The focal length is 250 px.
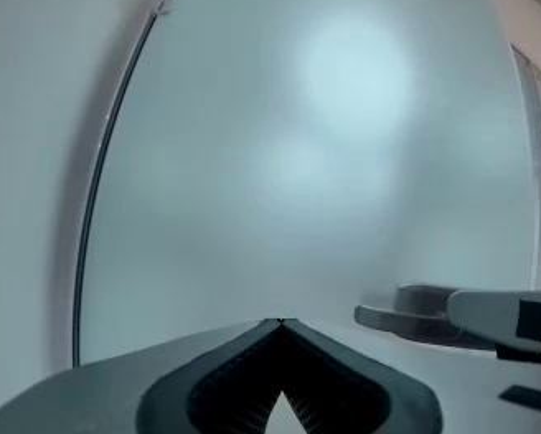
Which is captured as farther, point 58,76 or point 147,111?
point 147,111

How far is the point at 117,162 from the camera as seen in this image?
0.573 m

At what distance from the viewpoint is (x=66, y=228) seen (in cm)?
52.4

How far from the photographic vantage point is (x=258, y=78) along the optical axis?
1.585 feet

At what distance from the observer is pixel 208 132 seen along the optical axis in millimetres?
502

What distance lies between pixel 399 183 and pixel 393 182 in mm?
12

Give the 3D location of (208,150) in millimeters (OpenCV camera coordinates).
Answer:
(-129, -137, 497)

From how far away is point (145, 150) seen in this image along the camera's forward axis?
1.793 ft

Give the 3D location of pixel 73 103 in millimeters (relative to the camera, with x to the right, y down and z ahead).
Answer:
(-469, -261, 462)

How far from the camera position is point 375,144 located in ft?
1.319

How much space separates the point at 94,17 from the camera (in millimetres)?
412

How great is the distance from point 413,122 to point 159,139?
540 mm

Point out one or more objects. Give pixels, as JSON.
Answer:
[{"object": "door", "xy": [320, 109]}]

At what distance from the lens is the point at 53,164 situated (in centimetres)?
45.3

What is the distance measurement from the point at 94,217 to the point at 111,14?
1.771 ft

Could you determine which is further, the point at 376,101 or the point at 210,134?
the point at 210,134

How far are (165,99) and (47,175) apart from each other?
0.332 metres
